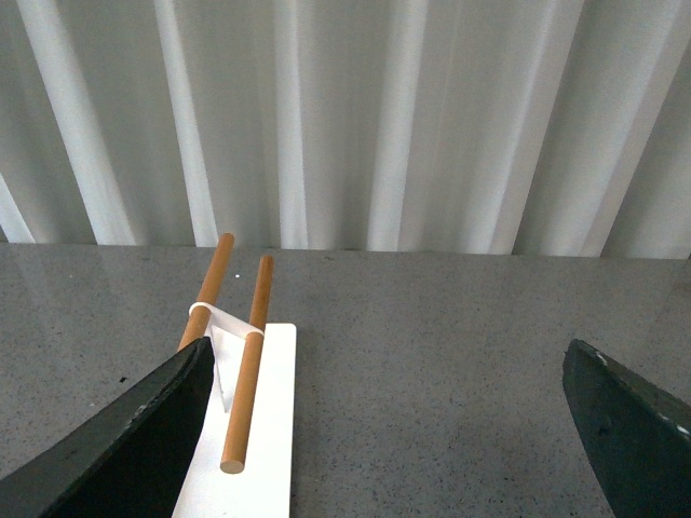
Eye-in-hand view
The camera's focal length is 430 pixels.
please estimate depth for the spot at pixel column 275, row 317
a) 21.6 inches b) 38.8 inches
a

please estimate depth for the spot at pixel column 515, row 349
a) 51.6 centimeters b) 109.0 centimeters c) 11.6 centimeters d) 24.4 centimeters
a

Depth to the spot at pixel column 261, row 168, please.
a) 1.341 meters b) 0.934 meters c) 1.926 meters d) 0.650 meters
d

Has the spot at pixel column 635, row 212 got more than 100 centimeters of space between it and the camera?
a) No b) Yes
a

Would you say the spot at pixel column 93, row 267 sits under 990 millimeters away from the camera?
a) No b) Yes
b

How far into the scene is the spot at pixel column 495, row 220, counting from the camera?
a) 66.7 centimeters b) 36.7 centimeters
a

